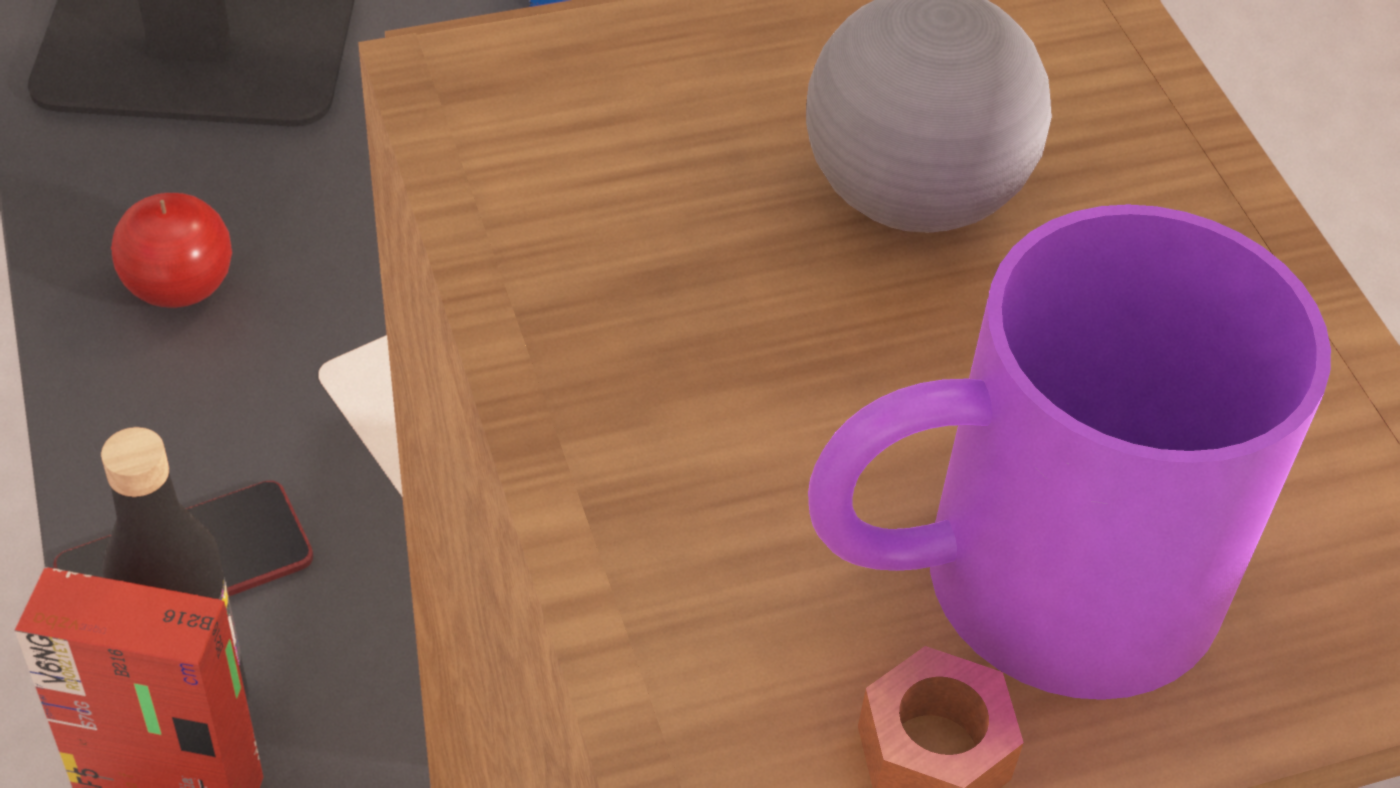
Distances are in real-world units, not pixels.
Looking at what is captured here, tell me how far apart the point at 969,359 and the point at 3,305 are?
2100 millimetres

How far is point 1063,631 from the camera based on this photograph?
1.552 ft

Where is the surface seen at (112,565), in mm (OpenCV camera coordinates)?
(-304, 89, 1077)

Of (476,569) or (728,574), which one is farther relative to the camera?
(476,569)

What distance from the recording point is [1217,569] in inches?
18.08

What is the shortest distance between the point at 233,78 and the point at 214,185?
10.1cm

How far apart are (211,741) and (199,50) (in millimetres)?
638

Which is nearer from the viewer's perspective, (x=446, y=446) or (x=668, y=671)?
(x=668, y=671)

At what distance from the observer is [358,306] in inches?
55.20

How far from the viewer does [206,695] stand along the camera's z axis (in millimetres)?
1034

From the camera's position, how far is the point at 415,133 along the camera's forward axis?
0.601 m

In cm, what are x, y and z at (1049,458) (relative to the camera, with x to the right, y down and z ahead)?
(7.3, 1.3, 43.5)

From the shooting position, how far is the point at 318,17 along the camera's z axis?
1.572 meters

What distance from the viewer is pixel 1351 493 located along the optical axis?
1.756ft

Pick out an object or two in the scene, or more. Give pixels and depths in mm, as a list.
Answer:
- ball (928, 111): 537 mm
- box (138, 684): 1038 mm

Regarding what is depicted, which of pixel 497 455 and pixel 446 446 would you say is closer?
pixel 497 455

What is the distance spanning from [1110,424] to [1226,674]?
0.068 m

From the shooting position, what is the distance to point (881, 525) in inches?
20.51
